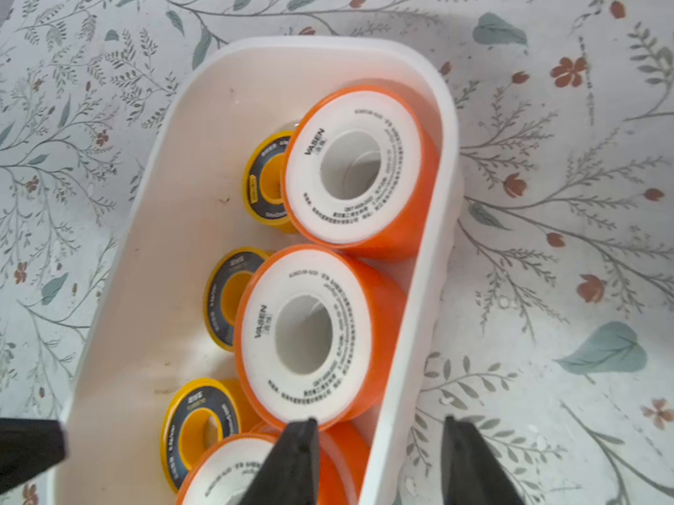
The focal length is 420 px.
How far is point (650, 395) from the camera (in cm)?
17.0
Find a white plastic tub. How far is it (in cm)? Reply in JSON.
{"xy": [111, 500], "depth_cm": 21.1}
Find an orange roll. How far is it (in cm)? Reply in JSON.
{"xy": [359, 173], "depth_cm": 20.2}
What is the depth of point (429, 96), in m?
0.180
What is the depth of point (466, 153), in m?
0.227
